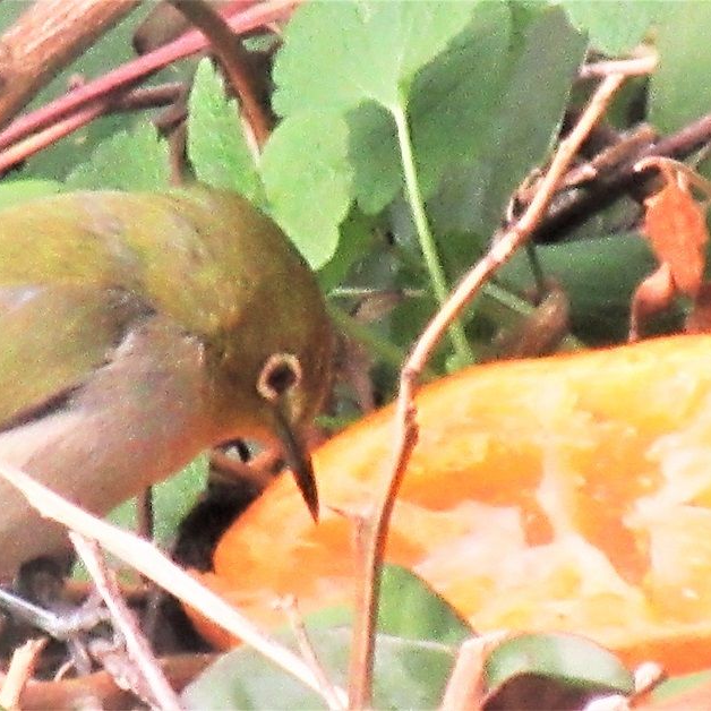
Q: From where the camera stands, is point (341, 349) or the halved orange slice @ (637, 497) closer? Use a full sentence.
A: Comparing point (341, 349) with the halved orange slice @ (637, 497), the nearer to the camera is the halved orange slice @ (637, 497).
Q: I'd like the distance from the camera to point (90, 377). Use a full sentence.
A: The distance from the camera to point (90, 377) is 9 inches.
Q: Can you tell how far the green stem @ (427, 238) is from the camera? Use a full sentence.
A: The distance between the lens and the green stem @ (427, 238) is 9 inches.
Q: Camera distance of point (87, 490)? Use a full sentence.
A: Along the camera's viewing axis, point (87, 490) is 9 inches out.
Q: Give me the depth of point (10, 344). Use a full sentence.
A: The distance between the lens and point (10, 344) is 9 inches.
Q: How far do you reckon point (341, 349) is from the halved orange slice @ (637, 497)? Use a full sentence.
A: The vector from point (341, 349) to the halved orange slice @ (637, 497) has a length of 2 inches.
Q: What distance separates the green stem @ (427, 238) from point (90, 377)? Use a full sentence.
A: The distance of the green stem @ (427, 238) from point (90, 377) is about 2 inches.
